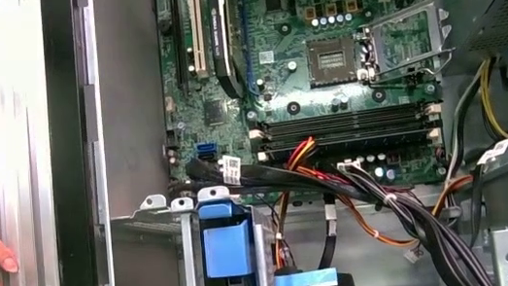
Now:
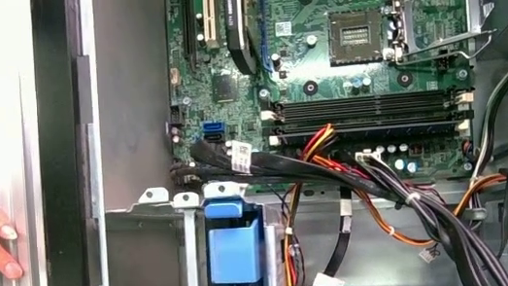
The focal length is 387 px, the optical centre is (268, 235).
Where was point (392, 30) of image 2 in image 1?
[365, 53]
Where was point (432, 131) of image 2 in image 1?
[407, 140]
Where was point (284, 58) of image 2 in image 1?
[268, 83]
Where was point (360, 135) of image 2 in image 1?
[341, 147]
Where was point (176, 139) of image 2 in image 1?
[172, 160]
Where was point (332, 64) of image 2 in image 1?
[312, 86]
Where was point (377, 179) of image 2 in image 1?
[357, 184]
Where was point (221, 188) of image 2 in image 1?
[213, 192]
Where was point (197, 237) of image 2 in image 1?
[193, 238]
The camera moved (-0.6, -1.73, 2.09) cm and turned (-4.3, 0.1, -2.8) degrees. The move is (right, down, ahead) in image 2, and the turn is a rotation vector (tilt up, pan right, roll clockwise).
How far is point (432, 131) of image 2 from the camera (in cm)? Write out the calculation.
Match in image 1: (407, 140)
Lens distortion: small
Corrected for the turn = (407, 140) rotated by (4.3, -0.1, 2.8) degrees = (414, 116)
Disparity in x = 414 - 432 = -18 px
Pixels from centre = 414 - 268 = 146 px
Depth = (focal length * move right - pixels from centre * move ahead) / disparity = (387 * (-0.6) - 146 * 2.09) / (-18) = (-232.2 - 305.14) / (-18) = -537.34 / (-18) = 29.9 cm
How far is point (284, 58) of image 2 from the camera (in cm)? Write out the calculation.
Match in image 1: (268, 83)
Lens distortion: small
Corrected for the turn = (268, 83) rotated by (4.3, -0.1, 2.8) degrees = (276, 49)
Disparity in y = 49 - 58 = -9 px, too small to triangulate
Depth ≈ 31.6 cm
